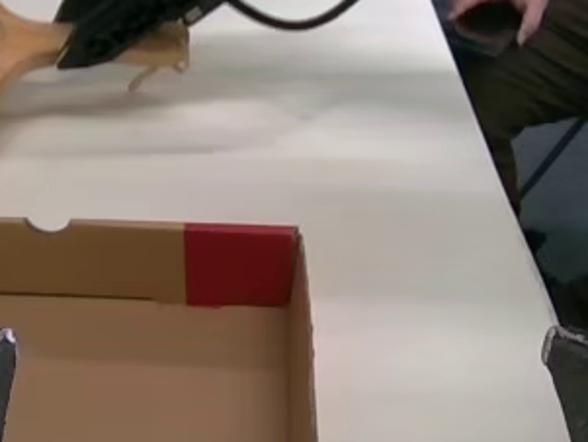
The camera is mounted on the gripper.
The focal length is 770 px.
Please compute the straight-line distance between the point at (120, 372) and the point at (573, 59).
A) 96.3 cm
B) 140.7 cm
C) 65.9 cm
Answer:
A
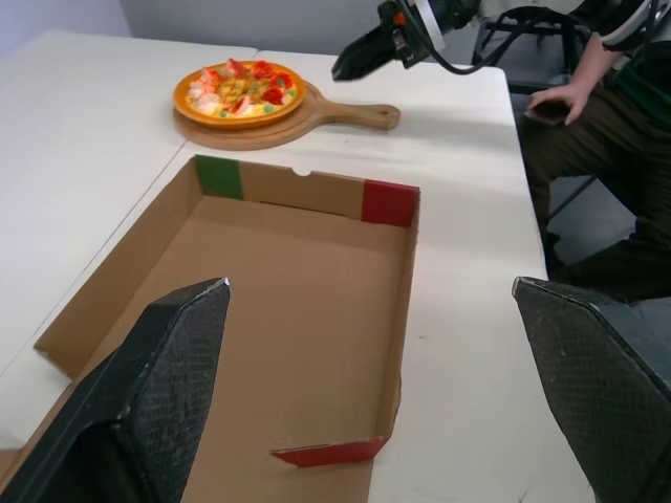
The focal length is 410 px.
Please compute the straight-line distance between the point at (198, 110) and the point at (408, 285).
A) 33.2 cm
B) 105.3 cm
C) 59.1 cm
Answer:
A
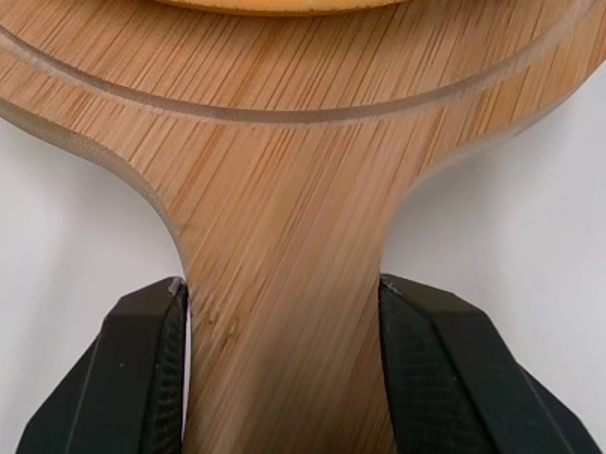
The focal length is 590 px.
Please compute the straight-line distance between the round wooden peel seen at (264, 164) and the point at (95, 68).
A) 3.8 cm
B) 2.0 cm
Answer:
A
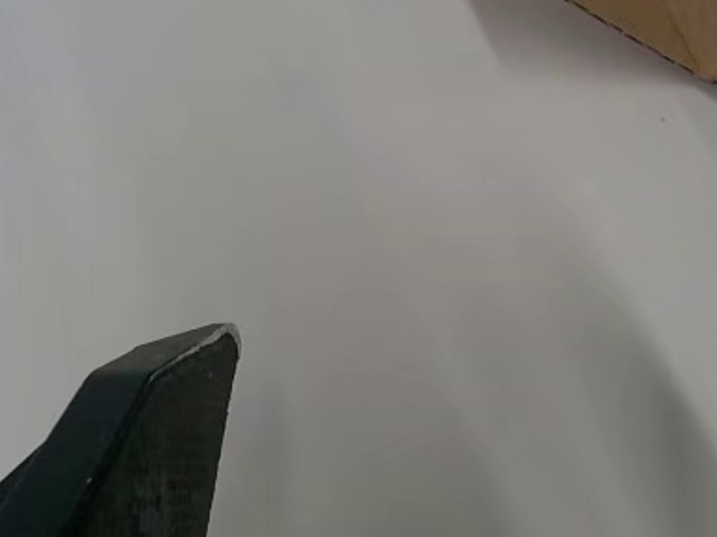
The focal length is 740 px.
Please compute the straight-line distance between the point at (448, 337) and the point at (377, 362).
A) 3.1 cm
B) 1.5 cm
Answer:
B
